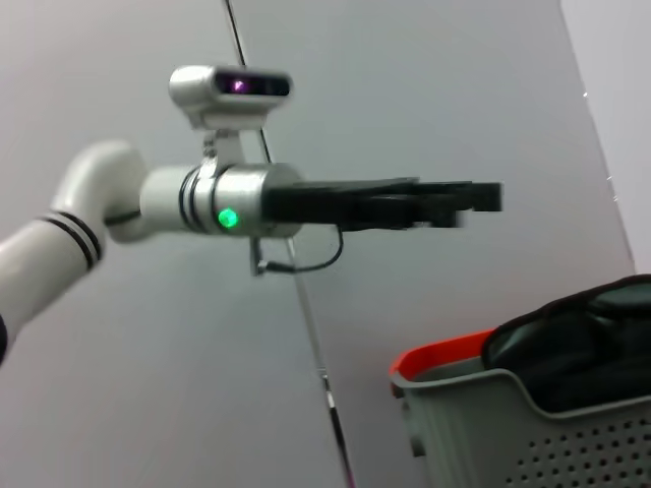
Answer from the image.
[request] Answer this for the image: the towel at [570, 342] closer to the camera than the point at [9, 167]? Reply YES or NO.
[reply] YES.
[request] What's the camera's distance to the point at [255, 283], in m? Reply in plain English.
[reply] The point at [255, 283] is at a depth of 0.726 meters.
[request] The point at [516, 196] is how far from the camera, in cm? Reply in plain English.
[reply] Looking through the camera, the point at [516, 196] is about 75.3 centimeters away.
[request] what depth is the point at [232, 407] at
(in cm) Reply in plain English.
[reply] The estimated depth of the point at [232, 407] from the camera is 70.5 centimeters.
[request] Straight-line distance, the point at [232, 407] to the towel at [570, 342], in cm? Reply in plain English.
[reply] The Euclidean distance from the point at [232, 407] to the towel at [570, 342] measures 39.7 centimeters.
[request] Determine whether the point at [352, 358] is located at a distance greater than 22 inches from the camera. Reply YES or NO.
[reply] YES.
